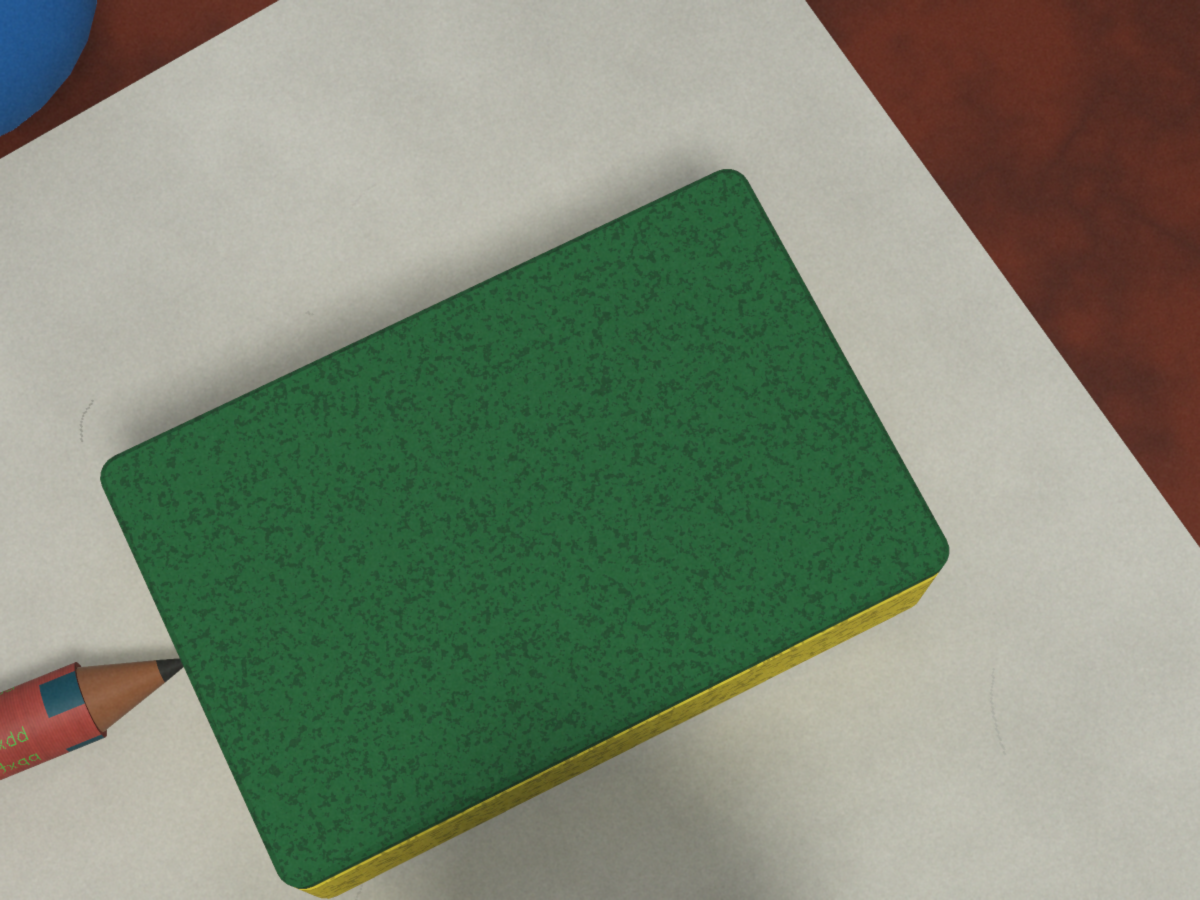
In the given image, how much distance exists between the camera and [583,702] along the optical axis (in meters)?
0.33

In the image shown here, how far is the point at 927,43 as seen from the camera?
0.39 m

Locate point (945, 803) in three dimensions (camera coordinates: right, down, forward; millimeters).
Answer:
(56, 58, 354)

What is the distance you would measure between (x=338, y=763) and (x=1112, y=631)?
13.1 centimetres

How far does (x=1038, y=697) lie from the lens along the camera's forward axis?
0.36m

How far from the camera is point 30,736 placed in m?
0.34

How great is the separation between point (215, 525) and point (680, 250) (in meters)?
0.08

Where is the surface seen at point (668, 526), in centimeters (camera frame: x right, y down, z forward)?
(1.0, 1.2, 33.2)

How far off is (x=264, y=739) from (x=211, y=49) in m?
0.13

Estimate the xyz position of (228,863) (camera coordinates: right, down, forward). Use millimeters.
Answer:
(-60, 67, 352)

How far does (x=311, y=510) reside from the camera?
333 mm

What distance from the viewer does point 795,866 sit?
1.153ft

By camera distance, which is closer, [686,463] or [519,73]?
[686,463]

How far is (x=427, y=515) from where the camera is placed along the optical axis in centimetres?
33.2

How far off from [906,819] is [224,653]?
0.373ft

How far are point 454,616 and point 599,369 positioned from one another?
0.04 meters

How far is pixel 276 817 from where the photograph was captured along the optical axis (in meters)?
0.32

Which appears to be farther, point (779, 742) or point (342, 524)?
point (779, 742)

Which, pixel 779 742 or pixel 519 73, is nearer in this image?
pixel 779 742

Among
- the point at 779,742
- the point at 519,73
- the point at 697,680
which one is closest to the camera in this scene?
the point at 697,680

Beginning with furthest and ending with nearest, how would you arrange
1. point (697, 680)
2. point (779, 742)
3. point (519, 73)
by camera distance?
point (519, 73), point (779, 742), point (697, 680)

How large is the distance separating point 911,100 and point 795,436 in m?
0.08

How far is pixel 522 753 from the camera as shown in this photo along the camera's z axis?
0.32m
